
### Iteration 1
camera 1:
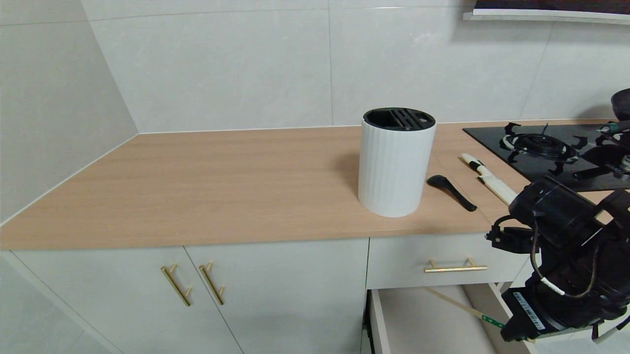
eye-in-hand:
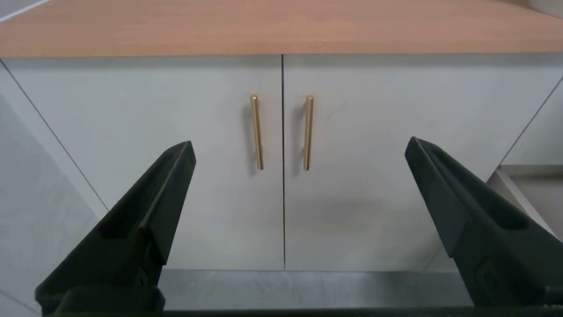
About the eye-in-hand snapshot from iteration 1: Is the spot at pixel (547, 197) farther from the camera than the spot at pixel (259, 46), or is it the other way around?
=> the spot at pixel (547, 197)
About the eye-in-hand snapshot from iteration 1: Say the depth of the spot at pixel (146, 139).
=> 46.1cm

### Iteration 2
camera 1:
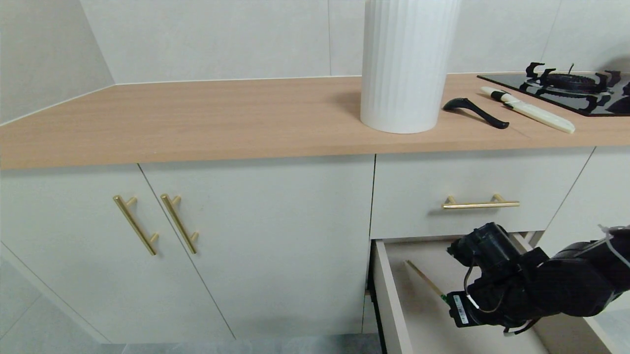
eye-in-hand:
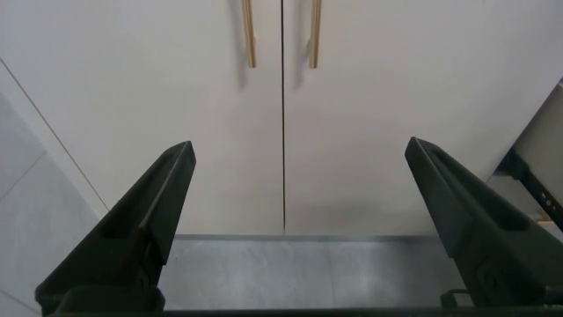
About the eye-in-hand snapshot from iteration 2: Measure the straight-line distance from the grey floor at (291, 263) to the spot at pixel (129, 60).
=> 58.8cm
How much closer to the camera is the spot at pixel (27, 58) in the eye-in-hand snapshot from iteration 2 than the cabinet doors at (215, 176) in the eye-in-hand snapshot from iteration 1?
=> 15.1cm
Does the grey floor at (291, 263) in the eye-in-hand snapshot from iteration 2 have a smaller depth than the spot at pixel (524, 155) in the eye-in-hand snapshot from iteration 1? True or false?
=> false
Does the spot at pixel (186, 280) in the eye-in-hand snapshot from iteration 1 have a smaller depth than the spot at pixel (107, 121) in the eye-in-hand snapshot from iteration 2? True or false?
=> false
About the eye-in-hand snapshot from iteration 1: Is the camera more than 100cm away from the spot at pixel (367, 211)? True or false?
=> false
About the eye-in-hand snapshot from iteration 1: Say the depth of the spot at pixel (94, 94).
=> 40.0cm
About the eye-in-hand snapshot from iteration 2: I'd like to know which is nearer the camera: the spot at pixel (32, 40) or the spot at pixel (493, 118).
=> the spot at pixel (32, 40)
